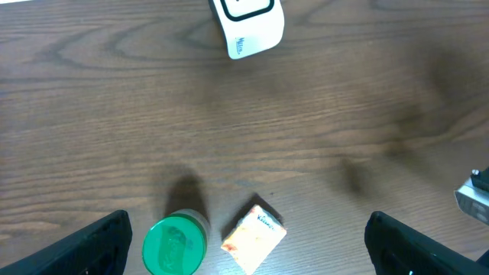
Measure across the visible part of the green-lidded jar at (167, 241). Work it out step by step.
True size ≈ 6.5 cm
Edge pixels: (144, 241), (207, 241)
Size in pixels = 207 − 144 = 63 px
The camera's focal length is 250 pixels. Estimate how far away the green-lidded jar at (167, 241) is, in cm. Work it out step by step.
Distance = focal length × true size / size in pixels = 250 × 6.5 / 63 = 25.8 cm
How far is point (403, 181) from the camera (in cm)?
37.4
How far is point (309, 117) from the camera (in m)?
0.382
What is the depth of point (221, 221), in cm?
34.5
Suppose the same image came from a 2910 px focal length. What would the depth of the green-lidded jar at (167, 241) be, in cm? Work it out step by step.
Distance = focal length × true size / size in pixels = 2910 × 6.5 / 63 = 300.2 cm
